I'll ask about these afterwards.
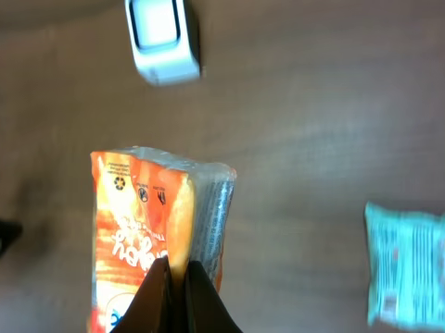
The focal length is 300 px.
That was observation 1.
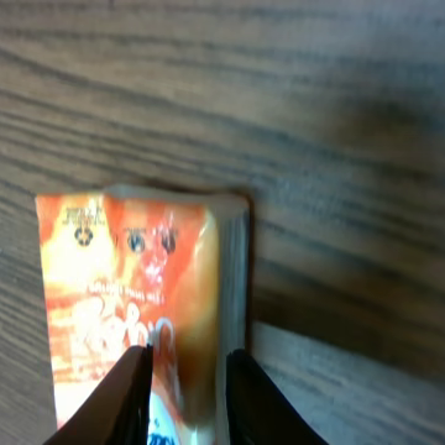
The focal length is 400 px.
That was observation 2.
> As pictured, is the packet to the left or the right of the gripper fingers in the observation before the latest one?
right
